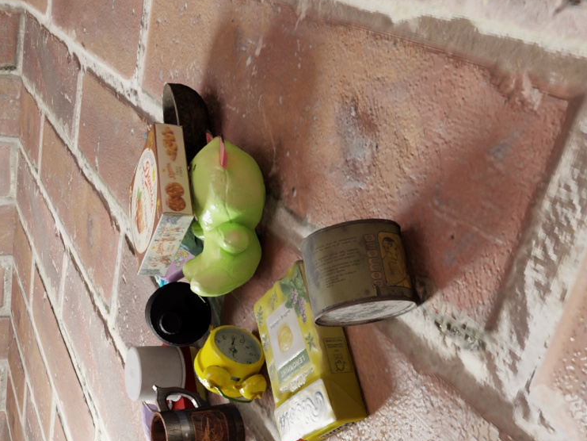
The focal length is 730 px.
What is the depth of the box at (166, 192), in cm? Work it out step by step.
Edges: (155, 123), (167, 273)
Real span parallel to the image plane ≈ 22.5 cm
Span in the image = √((167 − 155)² + (273 − 123)²) = 150 px
Distance = focal length × real span ÷ span in the image = 730 × 22.5 ÷ 150 = 109.5 cm
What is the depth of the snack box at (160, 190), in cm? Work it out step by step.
Edges: (161, 123), (160, 274)
Real span parallel to the image plane ≈ 19.6 cm
Span in the image = √((161 − 160)² + (274 − 123)²) = 151 px
Distance = focal length × real span ÷ span in the image = 730 × 19.6 ÷ 151 = 94.8 cm
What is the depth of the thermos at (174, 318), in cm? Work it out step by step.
Edges: (144, 314), (211, 314)
Real span parallel to the image plane ≈ 9.2 cm
Span in the image = 211 − 144 = 67 px
Distance = focal length × real span ÷ span in the image = 730 × 9.2 ÷ 67 = 100.2 cm
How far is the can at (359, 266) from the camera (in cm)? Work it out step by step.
Edges: (305, 282), (407, 262)
Real span parallel to the image plane ≈ 9.2 cm
Span in the image = √((407 − 305)² + (282 − 262)²) = 104 px
Distance = focal length × real span ÷ span in the image = 730 × 9.2 ÷ 104 = 64.6 cm
